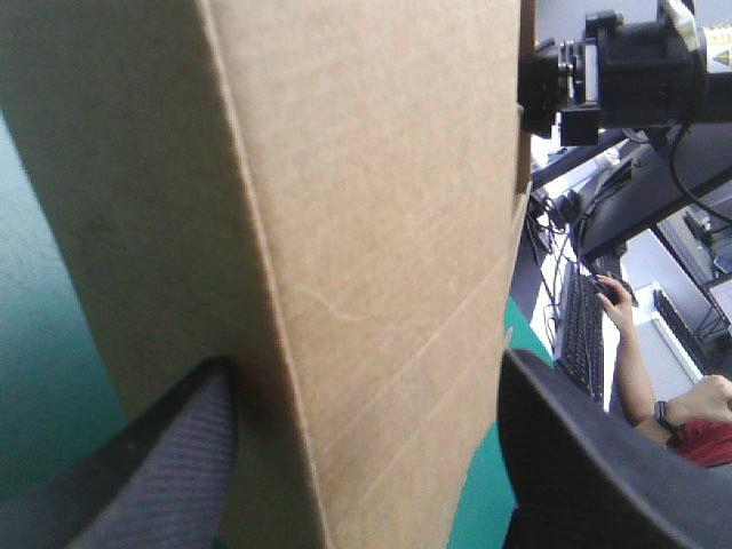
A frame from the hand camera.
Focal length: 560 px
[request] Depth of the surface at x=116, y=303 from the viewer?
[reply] 14.3 centimetres
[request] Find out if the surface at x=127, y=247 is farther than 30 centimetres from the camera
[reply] No
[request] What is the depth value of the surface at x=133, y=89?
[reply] 10.0 centimetres
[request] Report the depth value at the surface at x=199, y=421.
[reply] 9.6 centimetres
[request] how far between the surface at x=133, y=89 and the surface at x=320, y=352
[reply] 6.3 centimetres
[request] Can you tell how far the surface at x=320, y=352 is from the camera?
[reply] 12.2 centimetres
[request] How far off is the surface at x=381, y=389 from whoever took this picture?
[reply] 15.3 centimetres
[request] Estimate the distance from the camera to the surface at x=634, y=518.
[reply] 6.5 centimetres
